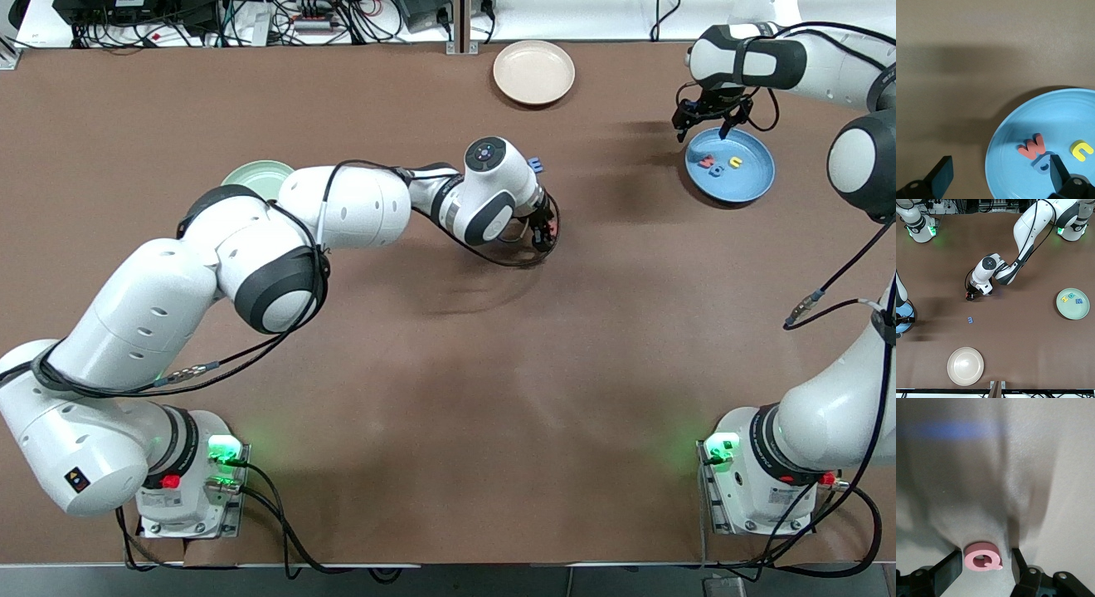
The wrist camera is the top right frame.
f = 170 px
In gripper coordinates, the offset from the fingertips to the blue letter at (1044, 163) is 2 in to the right, 1 in down and 2 in forward.
